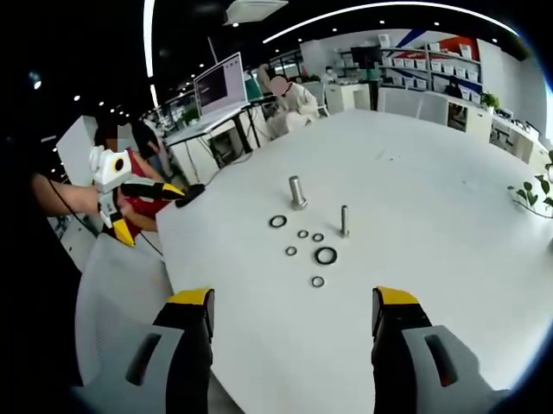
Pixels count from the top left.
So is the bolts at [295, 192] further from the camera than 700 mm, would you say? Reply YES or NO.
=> NO.
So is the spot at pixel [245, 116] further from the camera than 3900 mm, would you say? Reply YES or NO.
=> NO.
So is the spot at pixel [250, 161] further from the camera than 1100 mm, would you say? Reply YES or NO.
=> NO.
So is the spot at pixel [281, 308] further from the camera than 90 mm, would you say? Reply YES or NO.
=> YES.
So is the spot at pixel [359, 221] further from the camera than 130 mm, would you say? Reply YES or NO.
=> YES.
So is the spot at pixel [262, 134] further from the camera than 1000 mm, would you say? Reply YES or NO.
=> YES.
